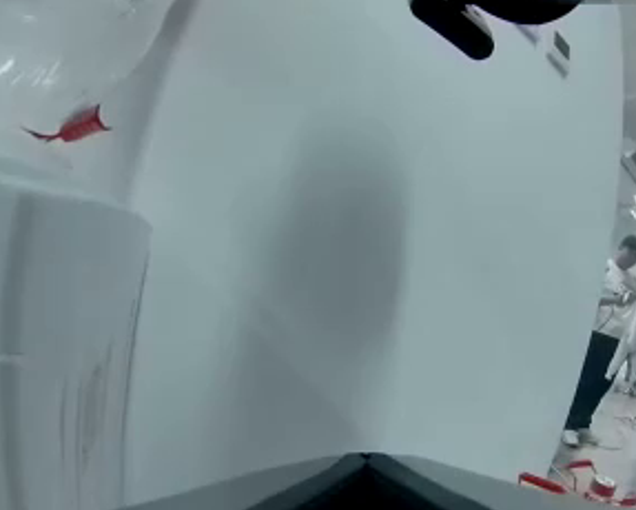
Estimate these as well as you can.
Tell me the distance from the viewpoint to pixel column 455, row 358. Give it in cm. Round it.

50

Estimate the real-world distance between pixel column 413, row 267 and pixel column 437, row 118. Give it in cm. Round it.

23

Estimate how far from the lens pixel column 603, row 249 is. Give it in cm. Round it.

69

Tell me the distance between pixel column 455, row 358 and pixel column 433, row 444. Give it in cm. Round it.

16

Please compute the straight-line distance between pixel column 603, row 249 and pixel column 83, row 429. Give it in cm. Round it.

103

